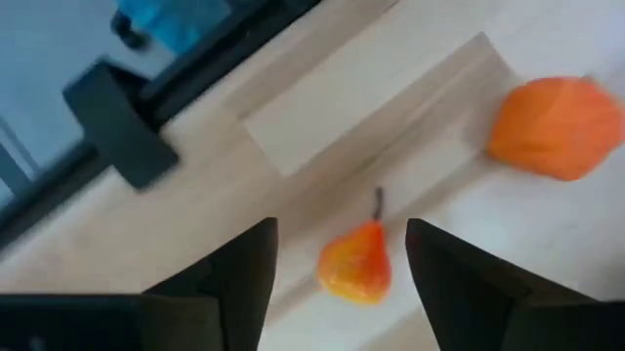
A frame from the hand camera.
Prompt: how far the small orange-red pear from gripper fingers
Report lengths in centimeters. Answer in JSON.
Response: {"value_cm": 2.3}

